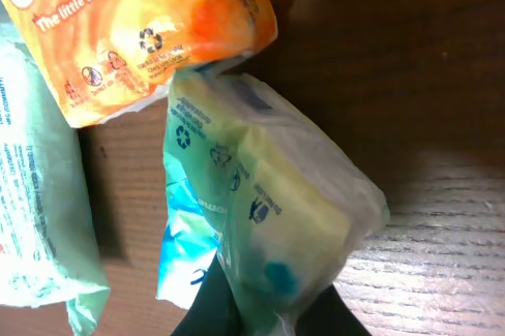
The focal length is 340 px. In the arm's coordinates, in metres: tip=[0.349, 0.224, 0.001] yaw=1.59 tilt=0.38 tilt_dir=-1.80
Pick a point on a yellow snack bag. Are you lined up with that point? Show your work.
Yellow snack bag: at (119, 22)
Spot straight below the gripper: (272, 242)
Error right in the picture ~ -0.023 m
Error up in the picture ~ 0.065 m
Picture right, in the arm's axes = (cos(yaw), sin(yaw)) = (cos(1.59), sin(1.59)) = (-0.019, 1.000)
Picture up, in the arm's axes = (-sin(yaw), cos(yaw)) = (-1.000, -0.019)
Move = error right * picture right + error up * picture up = -0.023 * (-0.019, 1.000) + 0.065 * (-1.000, -0.019) = (-0.065, -0.024) m
Target = tip + move = (0.349, 0.224) + (-0.065, -0.024) = (0.284, 0.200) m
Distance to move = sqrt((-0.065)**2 + (-0.024)**2) = 0.069 m
Lined up (within 0.02 m)? 0.069 >= 0.02, so no
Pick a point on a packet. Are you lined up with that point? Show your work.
Packet: at (8, 196)
Spot straight below the gripper: (272, 242)
Error right in the picture ~ -0.074 m
Error up in the picture ~ 0.016 m
Picture right, in the arm's axes = (cos(yaw), sin(yaw)) = (cos(1.59), sin(1.59)) = (-0.019, 1.000)
Picture up, in the arm's axes = (-sin(yaw), cos(yaw)) = (-1.000, -0.019)
Move = error right * picture right + error up * picture up = -0.074 * (-0.019, 1.000) + 0.016 * (-1.000, -0.019) = (-0.015, -0.074) m
Target = tip + move = (0.349, 0.224) + (-0.015, -0.074) = (0.334, 0.150) m
Distance to move = sqrt((-0.015)**2 + (-0.074)**2) = 0.076 m
Lined up (within 0.02 m)? 0.076 >= 0.02, so no
